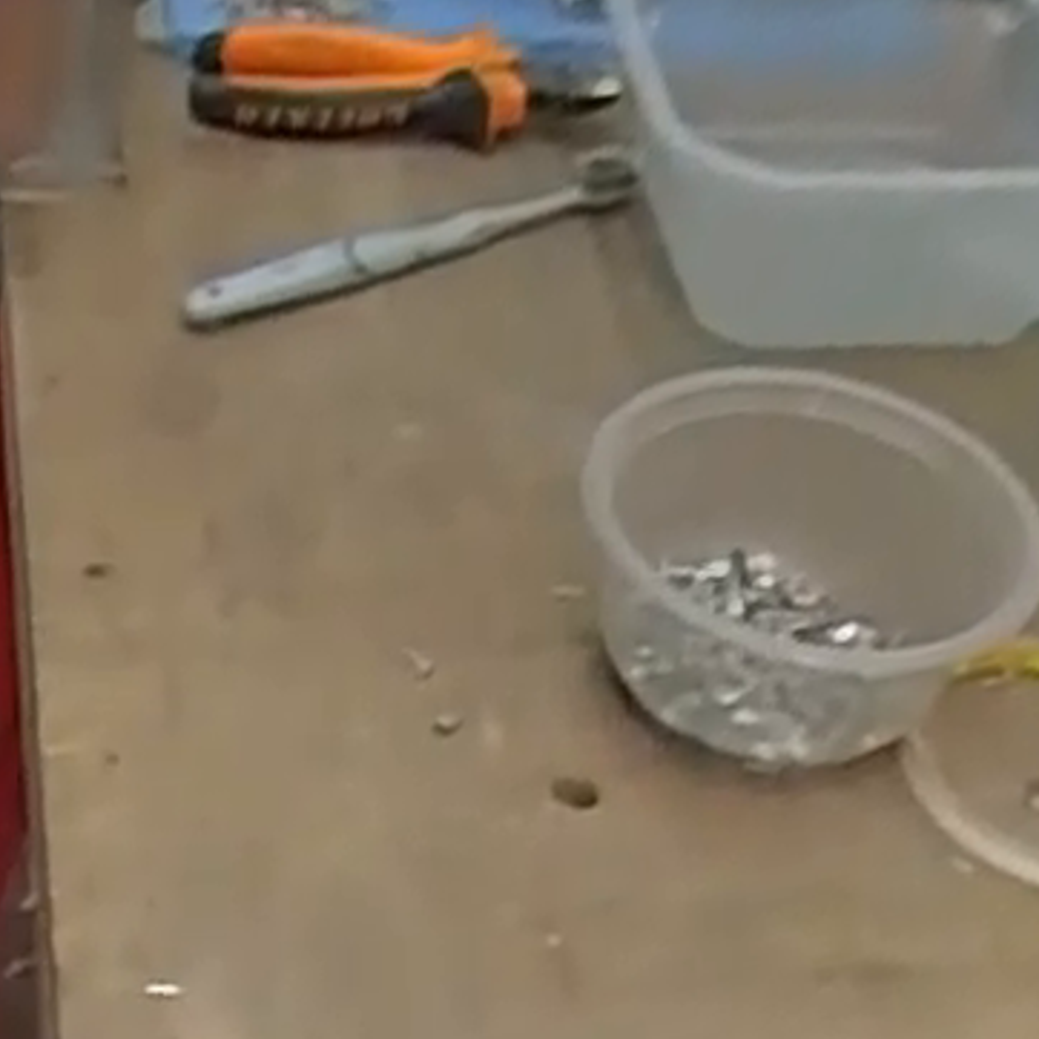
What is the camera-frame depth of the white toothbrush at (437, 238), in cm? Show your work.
Edges: (184, 315), (635, 172)
Physical span across the view ≈ 16.0 cm
Span in pixels = √((635 − 184)² + (315 − 172)²) = 473 px
Focal length ≈ 2080 px
Distance from the camera = focal length × physical span / span in pixels = 2080 × 16.0 / 473 = 70.4 cm
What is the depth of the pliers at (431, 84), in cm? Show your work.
Edges: (189, 70), (620, 95)
Physical span across the view ≈ 15.6 cm
Span in pixels = √((620 − 189)² + (95 − 70)²) = 432 px
Distance from the camera = focal length × physical span / span in pixels = 2080 × 15.6 / 432 = 75.1 cm
